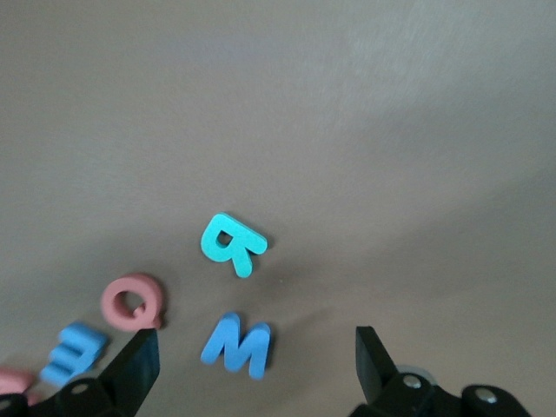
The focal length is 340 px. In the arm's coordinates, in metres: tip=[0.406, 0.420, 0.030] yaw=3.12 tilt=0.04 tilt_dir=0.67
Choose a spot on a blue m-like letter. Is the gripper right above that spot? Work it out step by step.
Blue m-like letter: at (224, 338)
Where the gripper would land: (262, 303)
Error right in the image ≈ -0.022 m
Error up in the image ≈ -0.015 m
Image right, in the arm's axes = (cos(yaw), sin(yaw)) = (cos(3.12), sin(3.12)) = (-1.000, 0.022)
Image up, in the arm's axes = (-sin(yaw), cos(yaw)) = (-0.022, -1.000)
Move = error right · image right + error up · image up = -0.022 · (-1.000, 0.022) + (-0.015) · (-0.022, -1.000) = (0.022, 0.015) m
Goal = tip + move = (0.406, 0.420) + (0.022, 0.015) = (0.428, 0.435) m
Length of the move = √(0.022² + 0.015²) = 0.027 m
Lined up (within 0.02 m)? 0.027 ≥ 0.02, so no
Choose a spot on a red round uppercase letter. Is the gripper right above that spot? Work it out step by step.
Red round uppercase letter: at (145, 316)
Where the gripper would land: (262, 303)
Error right in the image ≈ -0.067 m
Error up in the image ≈ -0.004 m
Image right, in the arm's axes = (cos(yaw), sin(yaw)) = (cos(3.12), sin(3.12)) = (-1.000, 0.022)
Image up, in the arm's axes = (-sin(yaw), cos(yaw)) = (-0.022, -1.000)
Move = error right · image right + error up · image up = -0.067 · (-1.000, 0.022) + (-0.004) · (-0.022, -1.000) = (0.067, 0.003) m
Goal = tip + move = (0.406, 0.420) + (0.067, 0.003) = (0.473, 0.423) m
Length of the move = √(0.067² + 0.003²) = 0.067 m
Lined up (within 0.02 m)? 0.067 ≥ 0.02, so no
